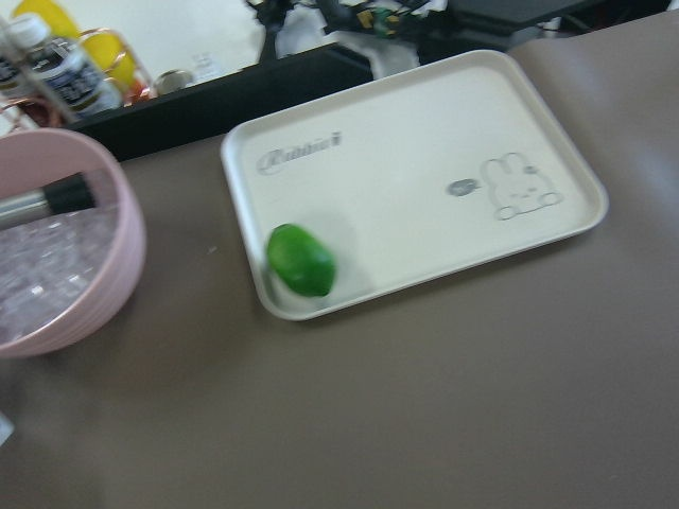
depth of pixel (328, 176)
472 millimetres.
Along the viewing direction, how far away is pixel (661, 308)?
383 millimetres.
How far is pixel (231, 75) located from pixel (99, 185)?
168 millimetres.
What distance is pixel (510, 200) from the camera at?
437 millimetres.
